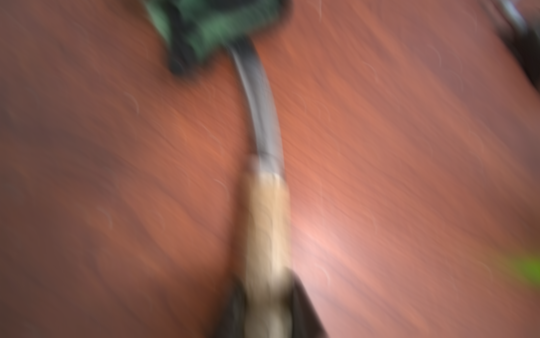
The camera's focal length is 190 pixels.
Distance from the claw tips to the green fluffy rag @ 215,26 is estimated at 12 cm.
